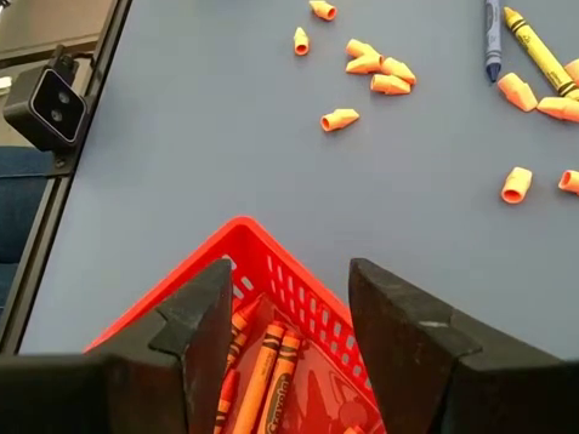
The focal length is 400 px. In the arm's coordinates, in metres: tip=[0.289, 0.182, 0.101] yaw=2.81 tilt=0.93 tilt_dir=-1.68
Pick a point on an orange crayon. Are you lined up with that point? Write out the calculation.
Orange crayon: at (271, 343)
Where the gripper would land if lowered vertically: (329, 343)
Offset right in the image ~ -0.029 m
Offset up in the image ~ 0.005 m
Image right, in the arm's axes = (cos(yaw), sin(yaw)) = (cos(2.81), sin(2.81)) = (-0.946, 0.326)
Image up, in the arm's axes = (-sin(yaw), cos(yaw)) = (-0.326, -0.946)
Move = offset right * image right + offset up * image up = -0.029 * (-0.946, 0.326) + 0.005 * (-0.326, -0.946) = (0.026, -0.014) m
Target = tip + move = (0.289, 0.182) + (0.026, -0.014) = (0.315, 0.168) m
Length of the move = sqrt(0.026**2 + (-0.014)**2) = 0.030 m
Lined up (within 0.02 m)? 0.030 >= 0.02, so no
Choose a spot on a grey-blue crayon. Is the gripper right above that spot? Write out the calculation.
Grey-blue crayon: at (489, 22)
Where the gripper would land if lowered vertically: (329, 343)
Offset right in the image ~ 0.127 m
Offset up in the image ~ 0.211 m
Image right, in the arm's axes = (cos(yaw), sin(yaw)) = (cos(2.81), sin(2.81)) = (-0.946, 0.326)
Image up, in the arm's axes = (-sin(yaw), cos(yaw)) = (-0.326, -0.946)
Move = offset right * image right + offset up * image up = 0.127 * (-0.946, 0.326) + 0.211 * (-0.326, -0.946) = (-0.189, -0.158) m
Target = tip + move = (0.289, 0.182) + (-0.189, -0.158) = (0.100, 0.024) m
Length of the move = sqrt((-0.189)**2 + (-0.158)**2) = 0.246 m
Lined up (within 0.02 m)? 0.246 >= 0.02, so no
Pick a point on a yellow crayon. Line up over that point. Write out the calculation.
Yellow crayon: at (551, 68)
Where the gripper would land if lowered vertically: (329, 343)
Offset right in the image ~ 0.146 m
Offset up in the image ~ 0.156 m
Image right, in the arm's axes = (cos(yaw), sin(yaw)) = (cos(2.81), sin(2.81)) = (-0.946, 0.326)
Image up, in the arm's axes = (-sin(yaw), cos(yaw)) = (-0.326, -0.946)
Move = offset right * image right + offset up * image up = 0.146 * (-0.946, 0.326) + 0.156 * (-0.326, -0.946) = (-0.189, -0.100) m
Target = tip + move = (0.289, 0.182) + (-0.189, -0.100) = (0.100, 0.082) m
Length of the move = sqrt((-0.189)**2 + (-0.100)**2) = 0.214 m
Lined up to begin with (within 0.02 m)? 0.214 >= 0.02, so no
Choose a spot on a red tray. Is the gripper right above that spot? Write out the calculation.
Red tray: at (333, 405)
Where the gripper would land if lowered vertically: (329, 343)
Offset right in the image ~ -0.004 m
Offset up in the image ~ -0.022 m
Image right, in the arm's axes = (cos(yaw), sin(yaw)) = (cos(2.81), sin(2.81)) = (-0.946, 0.326)
Image up, in the arm's axes = (-sin(yaw), cos(yaw)) = (-0.326, -0.946)
Move = offset right * image right + offset up * image up = -0.004 * (-0.946, 0.326) + (-0.022) * (-0.326, -0.946) = (0.011, 0.020) m
Target = tip + move = (0.289, 0.182) + (0.011, 0.020) = (0.300, 0.202) m
Length of the move = sqrt(0.011**2 + 0.020**2) = 0.023 m
Lined up (within 0.02 m)? 0.023 >= 0.02, so no
